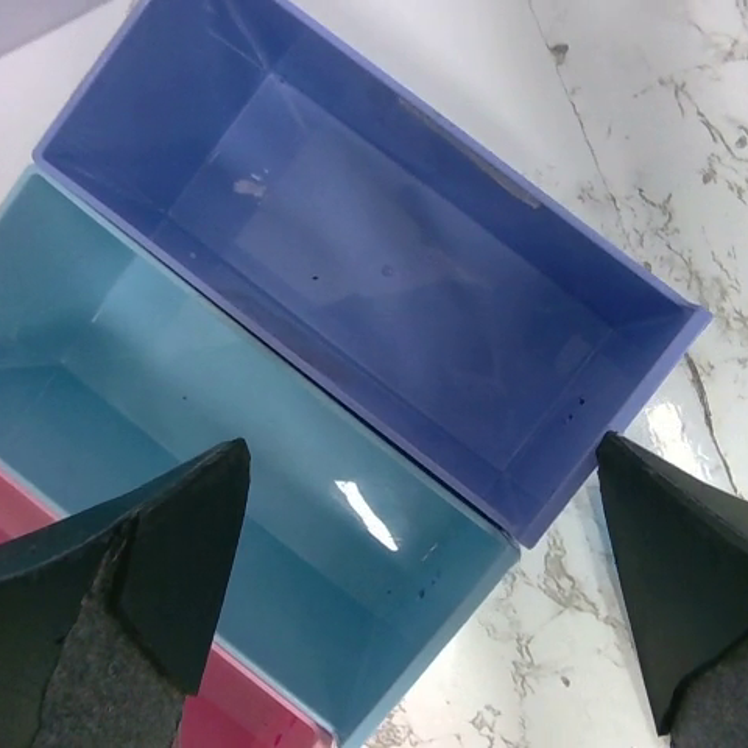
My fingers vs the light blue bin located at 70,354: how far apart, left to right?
13.7 cm to the left

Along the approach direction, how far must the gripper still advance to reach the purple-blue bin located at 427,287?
8.8 cm

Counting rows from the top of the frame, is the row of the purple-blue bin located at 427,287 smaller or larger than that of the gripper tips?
smaller

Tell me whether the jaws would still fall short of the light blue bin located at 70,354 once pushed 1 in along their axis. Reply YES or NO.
YES

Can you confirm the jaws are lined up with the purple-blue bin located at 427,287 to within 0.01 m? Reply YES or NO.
NO

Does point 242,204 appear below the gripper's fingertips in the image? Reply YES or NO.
NO

